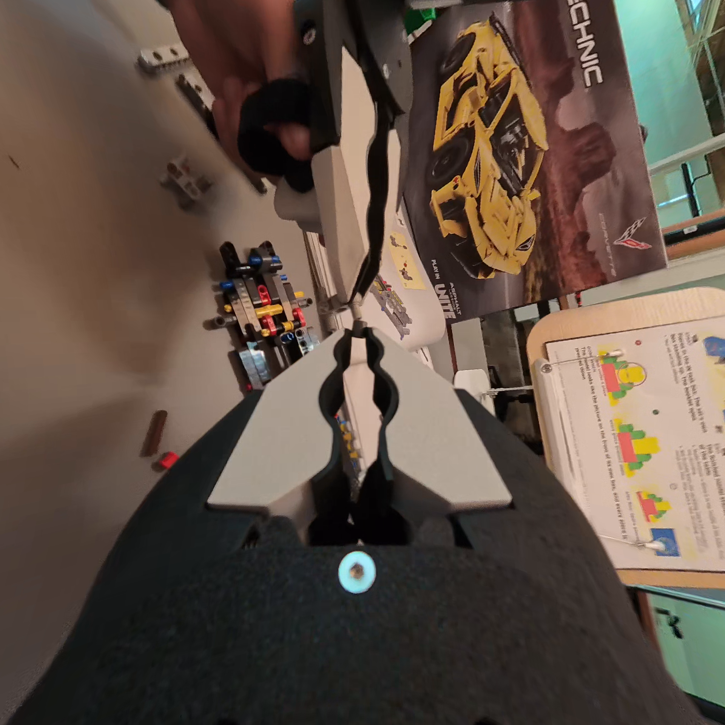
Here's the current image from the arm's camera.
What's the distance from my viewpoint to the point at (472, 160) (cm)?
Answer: I'd say 39.9 centimetres.
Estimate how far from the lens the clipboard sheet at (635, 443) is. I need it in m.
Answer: It's about 0.373 metres away.
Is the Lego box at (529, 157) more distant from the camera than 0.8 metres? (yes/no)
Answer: No.
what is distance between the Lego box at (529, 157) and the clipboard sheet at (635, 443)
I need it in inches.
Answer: Just about 14.6 inches.
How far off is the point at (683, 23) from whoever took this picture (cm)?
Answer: 290.8 centimetres, roughly.
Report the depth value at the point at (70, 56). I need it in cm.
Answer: About 17.2 centimetres.
